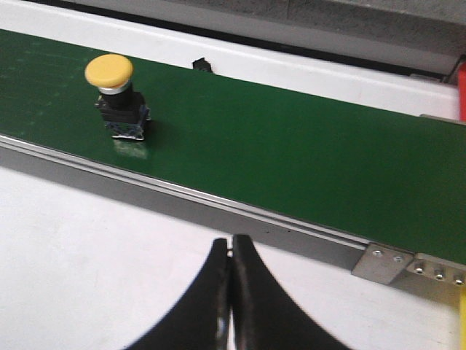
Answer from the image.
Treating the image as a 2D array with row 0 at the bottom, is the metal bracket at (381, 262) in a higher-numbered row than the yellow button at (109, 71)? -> no
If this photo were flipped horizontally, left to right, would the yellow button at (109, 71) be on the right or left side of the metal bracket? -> right
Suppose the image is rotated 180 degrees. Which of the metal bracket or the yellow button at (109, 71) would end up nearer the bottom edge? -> the yellow button
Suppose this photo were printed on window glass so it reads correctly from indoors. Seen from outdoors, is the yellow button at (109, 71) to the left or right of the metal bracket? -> right
